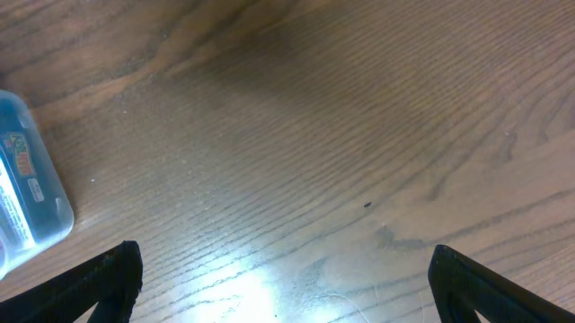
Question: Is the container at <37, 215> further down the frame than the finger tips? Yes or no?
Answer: no

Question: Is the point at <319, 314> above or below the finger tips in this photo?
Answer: below

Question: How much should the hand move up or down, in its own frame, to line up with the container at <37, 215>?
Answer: down: 1.5 in

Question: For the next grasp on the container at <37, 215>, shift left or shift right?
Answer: left

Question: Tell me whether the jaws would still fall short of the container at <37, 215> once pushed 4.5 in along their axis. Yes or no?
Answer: no

